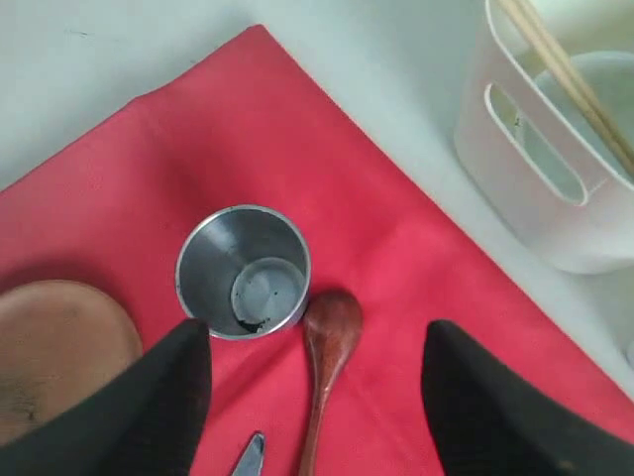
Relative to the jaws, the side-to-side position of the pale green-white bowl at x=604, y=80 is 19.7 centimetres right.
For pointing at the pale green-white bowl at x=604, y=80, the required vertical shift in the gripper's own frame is up.
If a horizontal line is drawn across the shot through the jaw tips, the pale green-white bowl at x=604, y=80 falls above it.
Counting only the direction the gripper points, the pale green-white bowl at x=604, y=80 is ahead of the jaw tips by 24.2 centimetres.
